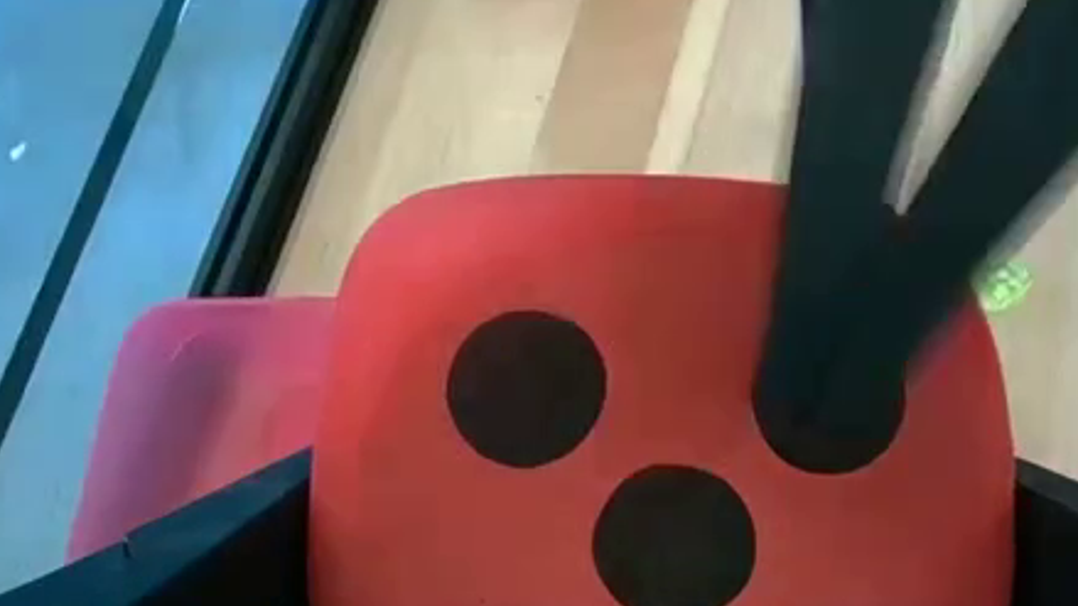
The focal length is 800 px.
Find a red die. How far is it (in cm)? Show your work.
Location: (666, 531)
Edges: (315, 474), (1010, 474)
Size in pixels = 1010 - 315 = 695 px
Physical size ~ 7.6 cm
Distance = focal length * physical size / size in pixels = 800 * 7.6 / 695 = 8.7 cm
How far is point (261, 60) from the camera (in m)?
1.560
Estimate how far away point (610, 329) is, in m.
0.086
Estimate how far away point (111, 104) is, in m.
1.630
